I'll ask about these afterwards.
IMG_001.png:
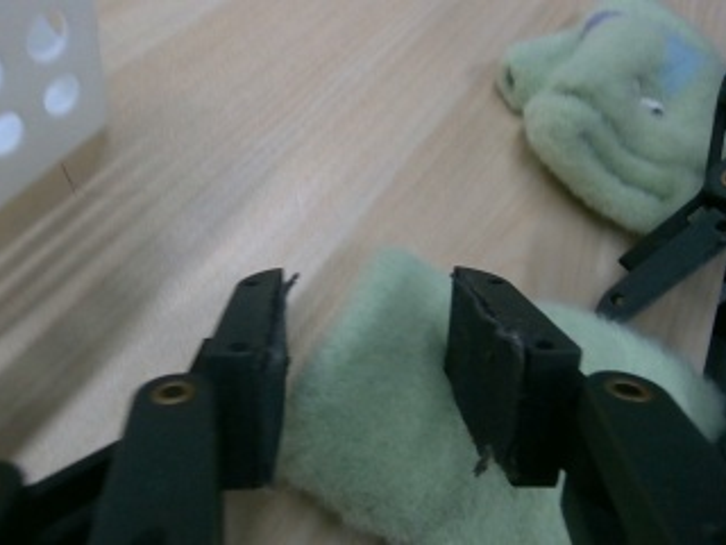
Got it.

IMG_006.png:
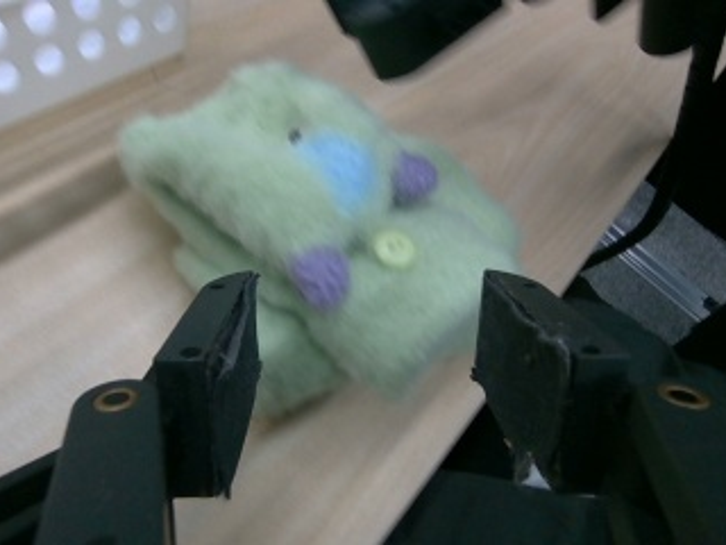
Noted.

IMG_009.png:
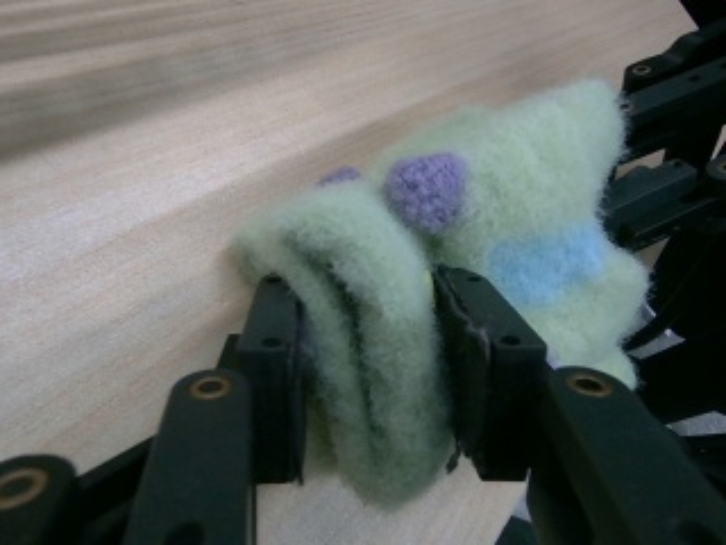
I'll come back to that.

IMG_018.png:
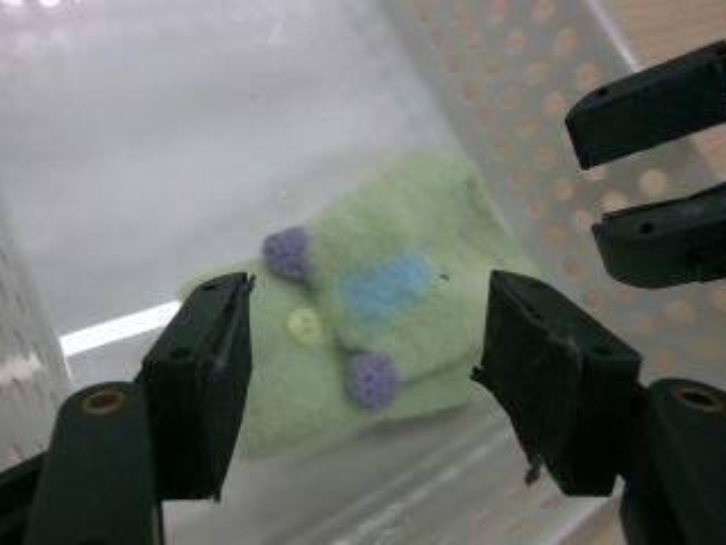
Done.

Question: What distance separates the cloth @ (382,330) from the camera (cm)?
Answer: 14.5 cm

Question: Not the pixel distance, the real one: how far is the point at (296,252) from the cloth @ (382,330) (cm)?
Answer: 3.4 cm

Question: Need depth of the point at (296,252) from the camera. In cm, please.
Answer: 14.7 cm

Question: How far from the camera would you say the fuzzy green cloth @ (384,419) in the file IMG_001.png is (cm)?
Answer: 10.9 cm

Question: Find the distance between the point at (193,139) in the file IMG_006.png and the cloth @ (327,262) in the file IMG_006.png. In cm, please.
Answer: 5.1 cm

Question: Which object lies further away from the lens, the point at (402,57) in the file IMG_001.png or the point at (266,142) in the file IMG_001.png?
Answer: the point at (402,57) in the file IMG_001.png

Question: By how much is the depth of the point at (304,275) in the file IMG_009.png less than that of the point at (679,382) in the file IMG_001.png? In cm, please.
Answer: 3.2 cm

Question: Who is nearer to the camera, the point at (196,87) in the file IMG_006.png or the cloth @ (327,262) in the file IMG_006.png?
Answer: the cloth @ (327,262) in the file IMG_006.png

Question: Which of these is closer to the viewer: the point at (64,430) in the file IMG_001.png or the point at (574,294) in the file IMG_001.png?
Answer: the point at (64,430) in the file IMG_001.png

